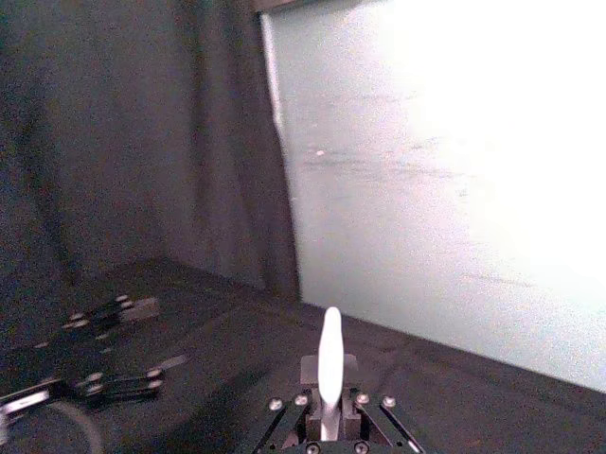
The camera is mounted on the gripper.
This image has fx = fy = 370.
camera to point 357,96 distance pls
A: 0.740 m B: 1.622 m
A
Estimate the distance that separates point 86,322 and point 329,388.
A: 0.059 m B: 0.100 m C: 0.168 m D: 0.282 m
D
Could you work out the distance between point 437,151 and point 284,157?
A: 0.349 m B: 0.729 m
A
how far apart point 580,162 and point 145,227
A: 1.279 m B: 0.807 m C: 2.026 m
B
Camera-to-point 580,162 range?
A: 0.271 m B: 0.563 m C: 0.130 m
B
Estimate how far from the lens point 437,151 is.
A: 2.098 m B: 0.684 m C: 3.676 m D: 1.198 m
B
Is it more than 0.3 m from the camera to point 329,388?
A: Yes B: No
B
Tell me the distance between the camera and point 284,157.
A: 0.874 m B: 1.356 m
A
